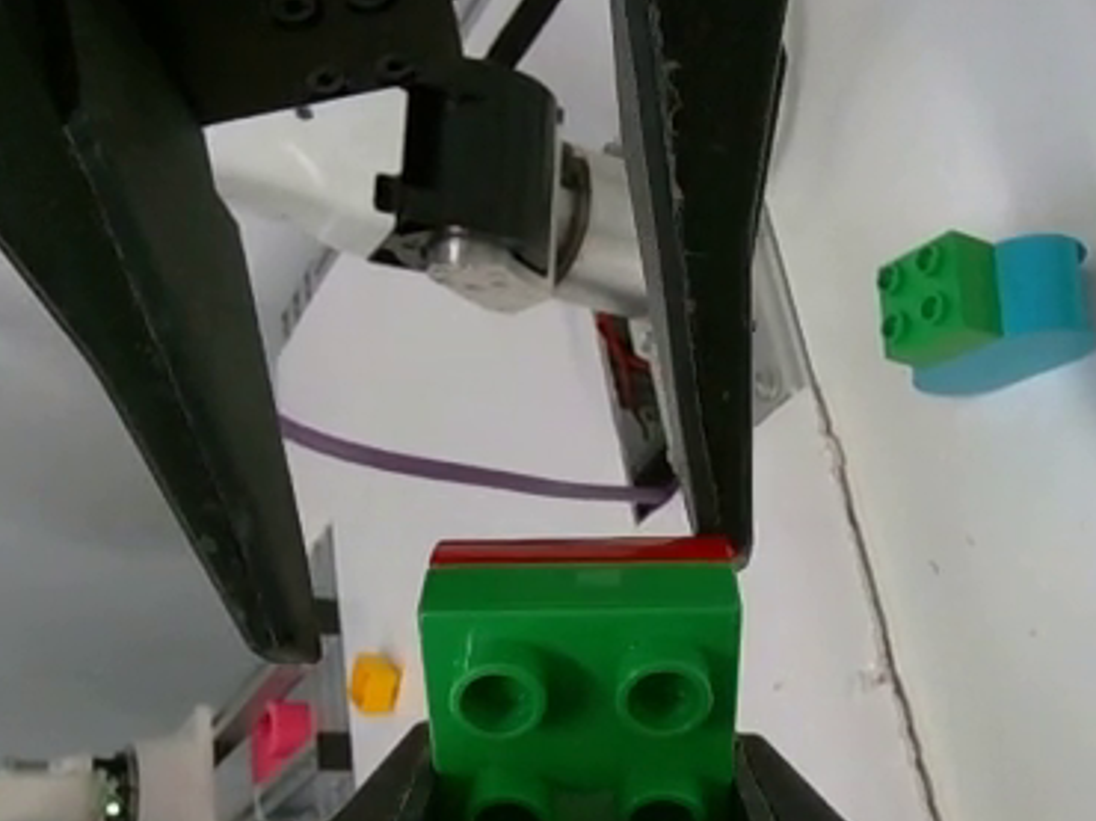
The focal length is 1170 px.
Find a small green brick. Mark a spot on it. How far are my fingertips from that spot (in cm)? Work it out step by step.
Where the fingertips would meet: pixel (589, 753), depth ~ 14.9 cm
Small green brick: pixel (934, 288), depth ~ 35.6 cm
Ahead = object depth - fingertip depth = 35.6 - 14.9 = 20.7 cm
Right of the fingertips ~ 10.2 cm
Down from the fingertips ~ -11.2 cm
Straight-line distance = sqrt(ahead**2 + right**2 + down**2) = sqrt(20.7**2 + 10.2**2 + (-11.2)**2) = 25.7 cm
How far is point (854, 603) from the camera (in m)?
0.446
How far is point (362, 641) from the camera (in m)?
0.845
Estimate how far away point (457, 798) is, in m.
0.123
